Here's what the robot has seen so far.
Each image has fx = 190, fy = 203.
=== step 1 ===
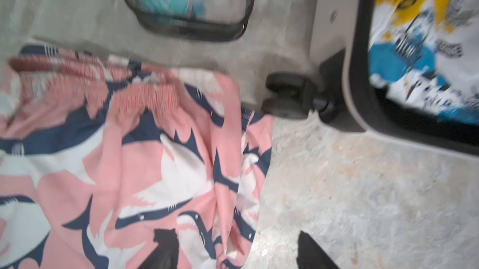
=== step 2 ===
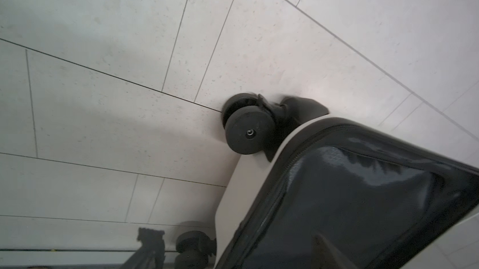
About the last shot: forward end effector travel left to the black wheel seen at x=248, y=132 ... 0.139 m
